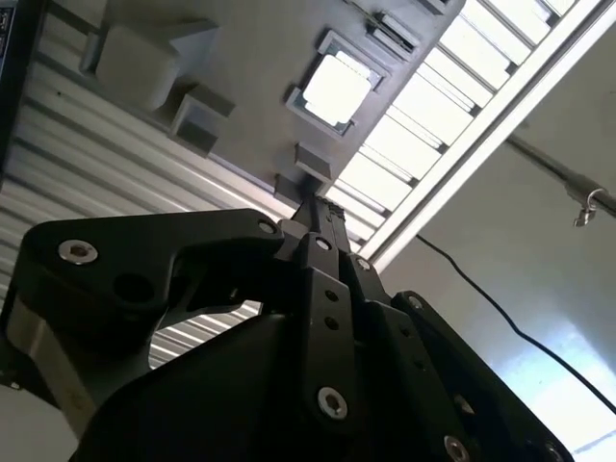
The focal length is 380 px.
Find the depth of the cpu at (335, 89).
[1] 29.0 cm
[2] 16.3 cm
Answer:
[1]
Find the depth of the surface at (588, 422).
[1] 627.6 cm
[2] 203.8 cm
[3] 116.1 cm
[4] 357.6 cm
Answer:
[2]
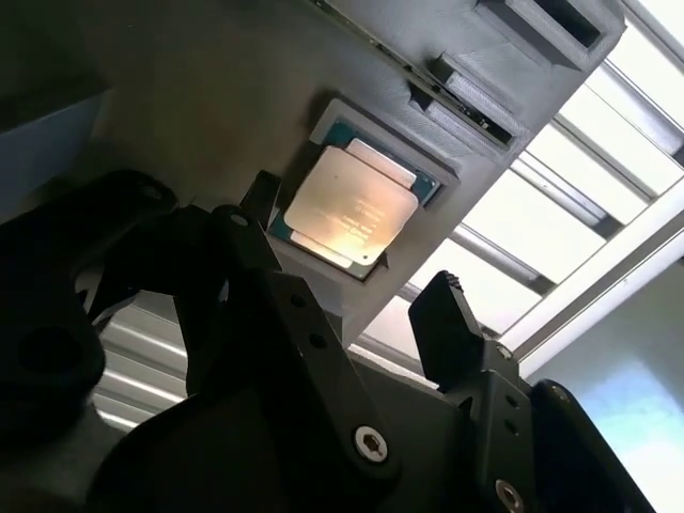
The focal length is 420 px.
Find the depth of the surface at (22, 304).
[1] 13.2 cm
[2] 28.5 cm
[3] 6.1 cm
Answer:
[3]
Find the depth of the surface at (220, 202).
[1] 17.5 cm
[2] 142.0 cm
[3] 70.7 cm
[4] 35.2 cm
Answer:
[1]
